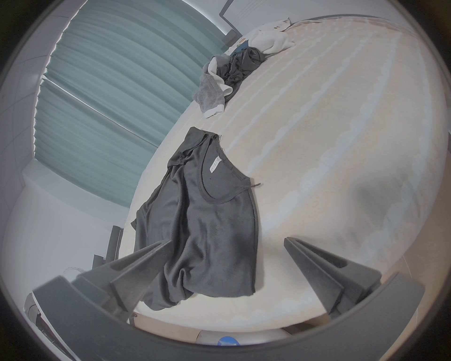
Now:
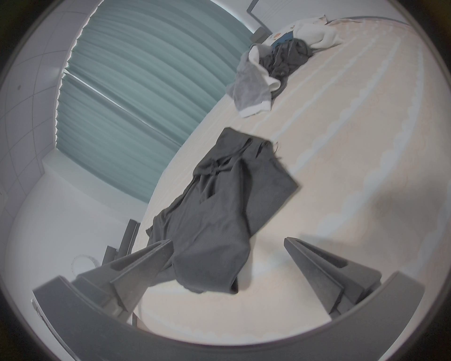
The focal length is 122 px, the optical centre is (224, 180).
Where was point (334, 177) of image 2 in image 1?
[247, 150]
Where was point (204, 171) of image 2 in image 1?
[175, 162]
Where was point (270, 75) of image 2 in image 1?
[225, 82]
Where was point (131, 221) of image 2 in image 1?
[114, 227]
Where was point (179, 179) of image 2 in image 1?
[157, 175]
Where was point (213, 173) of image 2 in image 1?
[182, 163]
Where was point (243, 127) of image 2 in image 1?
[204, 125]
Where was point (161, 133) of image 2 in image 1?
[138, 135]
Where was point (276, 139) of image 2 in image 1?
[221, 133]
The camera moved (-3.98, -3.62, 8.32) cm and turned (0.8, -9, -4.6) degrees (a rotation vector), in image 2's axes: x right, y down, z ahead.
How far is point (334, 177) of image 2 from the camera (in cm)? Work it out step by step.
In image 1: (247, 150)
Lens distortion: too large to triangulate
Depth ~ 9.4 cm
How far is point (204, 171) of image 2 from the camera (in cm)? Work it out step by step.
In image 1: (175, 162)
Lens distortion: small
Without the rotation = (175, 162) rotated by (-0.8, 9, 4.6) degrees = (198, 162)
Parallax in y = 162 - 171 = -9 px, too small to triangulate
Depth ~ 28.4 cm
